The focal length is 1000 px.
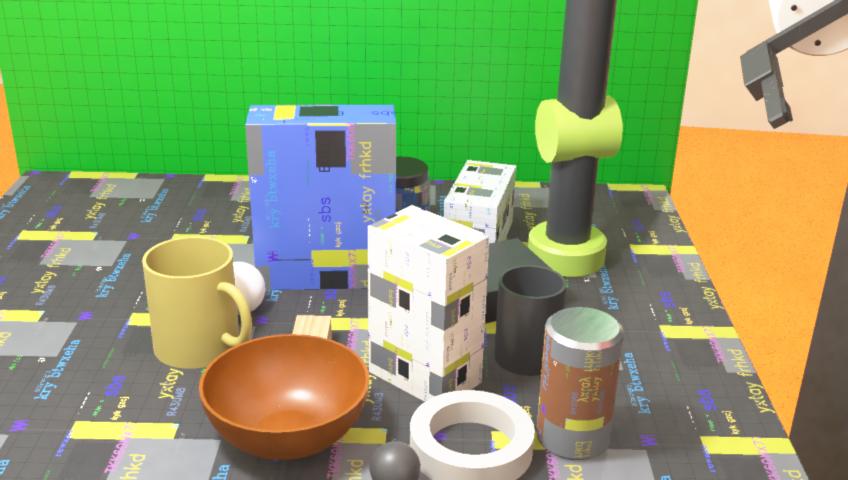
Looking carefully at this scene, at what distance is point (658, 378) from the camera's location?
0.994m

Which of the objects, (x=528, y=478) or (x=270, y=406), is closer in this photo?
(x=528, y=478)

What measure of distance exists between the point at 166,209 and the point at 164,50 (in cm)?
21.6

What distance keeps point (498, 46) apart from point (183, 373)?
622 millimetres

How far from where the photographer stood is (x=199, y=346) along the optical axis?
985 millimetres

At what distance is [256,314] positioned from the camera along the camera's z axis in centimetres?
108.8

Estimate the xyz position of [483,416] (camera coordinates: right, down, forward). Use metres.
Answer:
(0.055, 0.162, 0.920)

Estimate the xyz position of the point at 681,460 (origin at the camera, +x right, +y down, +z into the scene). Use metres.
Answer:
(0.227, 0.195, 0.883)

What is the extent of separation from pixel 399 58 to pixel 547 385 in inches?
24.55

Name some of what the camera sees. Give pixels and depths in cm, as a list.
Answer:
- mug (526, 316): 96.4 cm
- box (426, 302): 90.2 cm

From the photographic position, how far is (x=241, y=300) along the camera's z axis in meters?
0.958

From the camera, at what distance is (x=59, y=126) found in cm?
139.6

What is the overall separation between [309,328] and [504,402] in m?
0.223

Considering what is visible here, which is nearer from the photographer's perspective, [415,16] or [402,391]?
[402,391]

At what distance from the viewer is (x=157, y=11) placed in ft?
4.330

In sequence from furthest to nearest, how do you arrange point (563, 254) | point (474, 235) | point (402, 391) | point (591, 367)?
1. point (563, 254)
2. point (402, 391)
3. point (474, 235)
4. point (591, 367)

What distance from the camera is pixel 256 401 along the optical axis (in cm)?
93.0

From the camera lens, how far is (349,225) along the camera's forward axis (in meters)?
1.104
